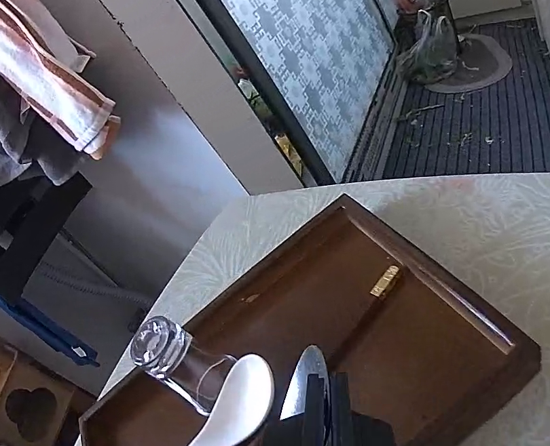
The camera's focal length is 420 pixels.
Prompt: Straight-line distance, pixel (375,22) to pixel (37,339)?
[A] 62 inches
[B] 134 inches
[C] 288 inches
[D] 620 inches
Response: [A] 62 inches

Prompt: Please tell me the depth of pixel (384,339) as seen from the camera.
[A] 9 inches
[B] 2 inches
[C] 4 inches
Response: [A] 9 inches

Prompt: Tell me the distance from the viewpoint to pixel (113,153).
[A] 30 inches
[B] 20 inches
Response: [A] 30 inches

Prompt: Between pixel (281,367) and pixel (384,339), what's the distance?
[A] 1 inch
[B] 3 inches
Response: [B] 3 inches

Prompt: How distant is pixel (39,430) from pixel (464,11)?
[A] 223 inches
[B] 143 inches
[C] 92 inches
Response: [C] 92 inches

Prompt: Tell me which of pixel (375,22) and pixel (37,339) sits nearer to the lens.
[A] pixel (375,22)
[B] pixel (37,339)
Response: [B] pixel (37,339)

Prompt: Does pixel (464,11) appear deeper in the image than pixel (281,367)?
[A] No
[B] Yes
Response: [B] Yes

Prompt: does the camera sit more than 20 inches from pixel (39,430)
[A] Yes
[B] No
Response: [A] Yes

